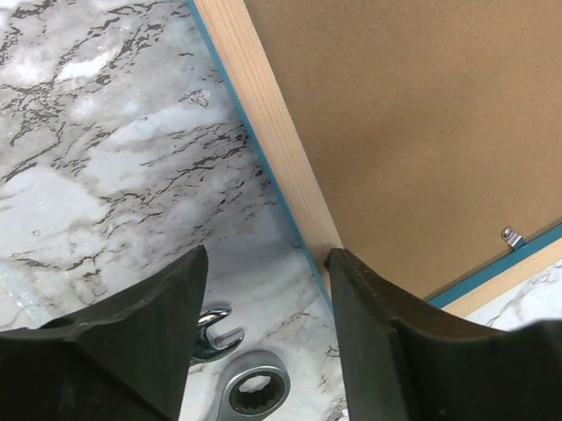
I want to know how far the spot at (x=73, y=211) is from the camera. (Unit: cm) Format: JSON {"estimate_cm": 13.8}
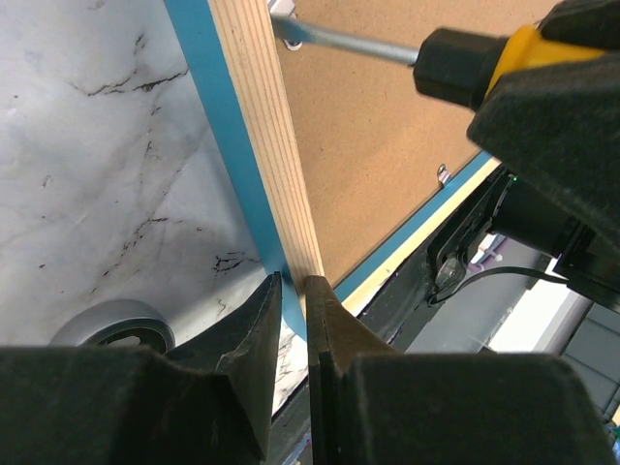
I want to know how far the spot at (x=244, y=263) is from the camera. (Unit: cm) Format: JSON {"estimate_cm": 15.0}
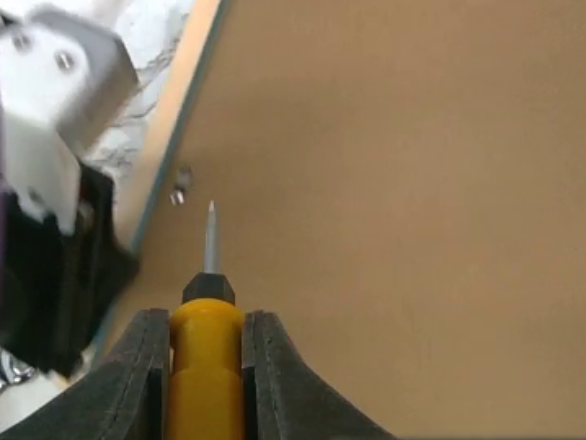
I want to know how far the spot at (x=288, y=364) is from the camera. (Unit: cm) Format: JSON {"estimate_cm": 10.5}
